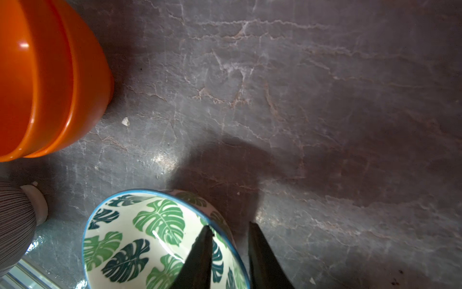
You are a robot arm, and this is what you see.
- Estimate the distance from the fingertips to the orange bowl at (36, 63).
- 5.2 inches
- tool tip to the leaf bowl at (143, 228), distance please
- 3.4 inches
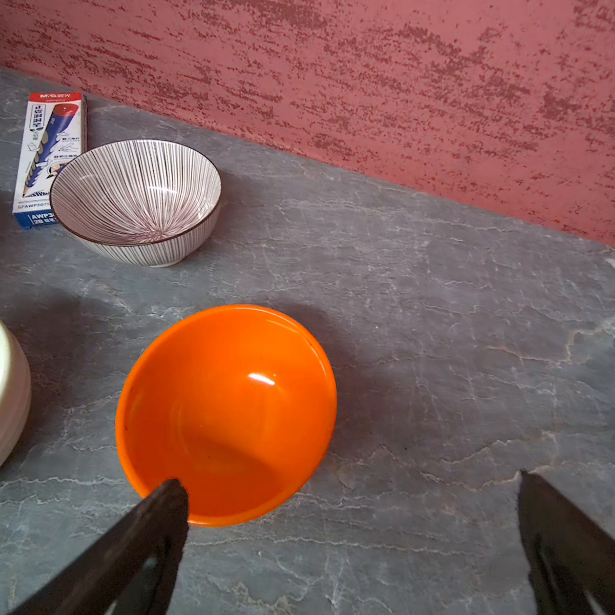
- Estimate the distance from the fingertips to the orange bowl at (227, 398).
- 6.0 inches
